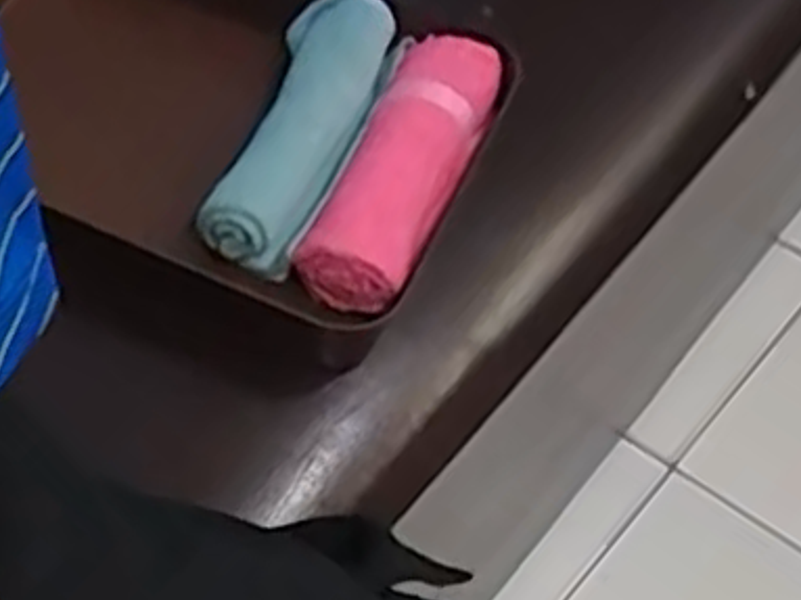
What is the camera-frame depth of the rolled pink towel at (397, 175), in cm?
55.7
